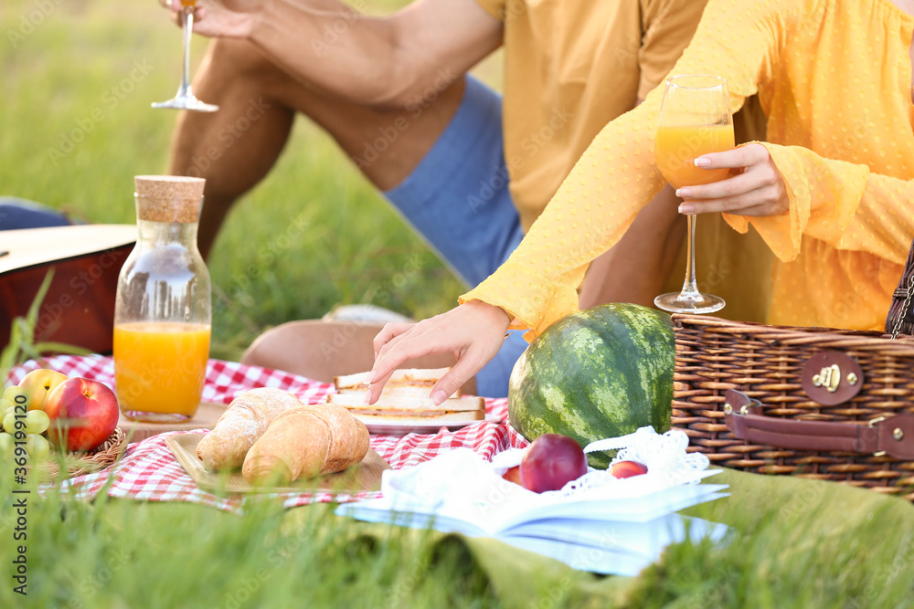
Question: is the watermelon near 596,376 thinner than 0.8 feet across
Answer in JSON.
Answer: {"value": true}

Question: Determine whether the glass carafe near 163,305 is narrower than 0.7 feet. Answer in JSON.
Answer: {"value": true}

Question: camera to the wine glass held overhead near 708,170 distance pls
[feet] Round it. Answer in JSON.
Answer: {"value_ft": 5}

